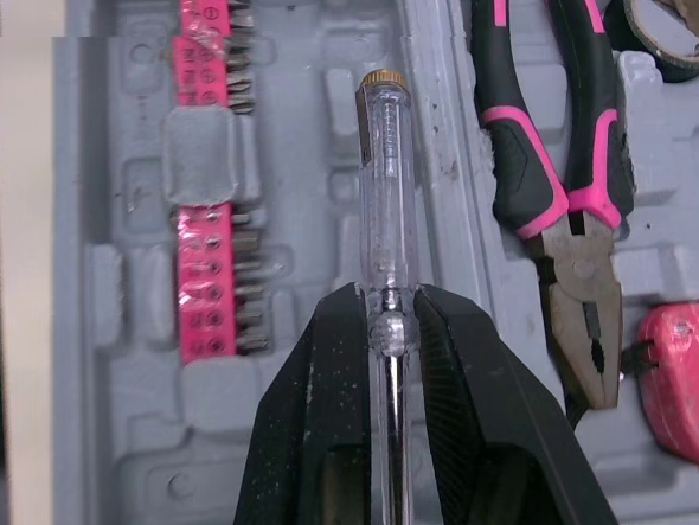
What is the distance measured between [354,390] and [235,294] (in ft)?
0.282

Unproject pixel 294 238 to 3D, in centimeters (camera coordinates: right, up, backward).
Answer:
(-1.8, 0.7, -15.0)

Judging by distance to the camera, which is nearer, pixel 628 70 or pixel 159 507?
pixel 159 507

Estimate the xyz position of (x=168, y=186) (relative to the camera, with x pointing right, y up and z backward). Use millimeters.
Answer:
(-54, 23, -140)

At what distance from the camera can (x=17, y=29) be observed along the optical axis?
16.9 cm

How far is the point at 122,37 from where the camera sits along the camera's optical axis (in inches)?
6.41

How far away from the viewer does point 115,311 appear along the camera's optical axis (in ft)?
0.452

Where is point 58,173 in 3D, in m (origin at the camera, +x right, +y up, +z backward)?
(-0.087, 0.026, -0.139)

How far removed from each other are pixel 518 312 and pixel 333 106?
91 mm

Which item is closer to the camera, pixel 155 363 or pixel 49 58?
pixel 155 363

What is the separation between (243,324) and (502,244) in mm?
86

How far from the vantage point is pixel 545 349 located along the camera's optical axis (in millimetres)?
143

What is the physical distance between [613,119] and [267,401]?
15.2 centimetres

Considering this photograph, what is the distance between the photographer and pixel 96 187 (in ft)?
0.479

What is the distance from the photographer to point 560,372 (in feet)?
0.476

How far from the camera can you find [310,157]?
0.513 feet

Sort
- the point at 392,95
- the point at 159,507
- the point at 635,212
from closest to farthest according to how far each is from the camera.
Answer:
the point at 392,95 < the point at 159,507 < the point at 635,212

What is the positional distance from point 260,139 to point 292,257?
0.042m

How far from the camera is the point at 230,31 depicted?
0.526ft

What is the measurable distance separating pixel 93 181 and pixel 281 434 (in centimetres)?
12.0

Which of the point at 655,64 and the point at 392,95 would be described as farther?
the point at 655,64

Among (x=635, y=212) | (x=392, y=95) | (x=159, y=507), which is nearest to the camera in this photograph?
(x=392, y=95)

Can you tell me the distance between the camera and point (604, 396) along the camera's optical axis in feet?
0.465
